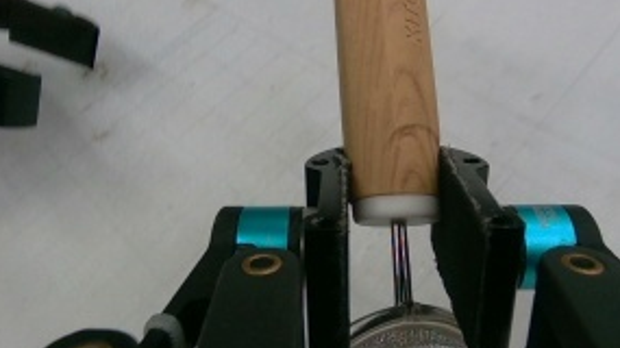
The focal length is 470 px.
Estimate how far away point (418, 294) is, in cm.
16.8
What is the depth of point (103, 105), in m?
0.259
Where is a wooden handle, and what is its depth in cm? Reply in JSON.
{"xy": [383, 33], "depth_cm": 9.3}
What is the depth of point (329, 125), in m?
0.221
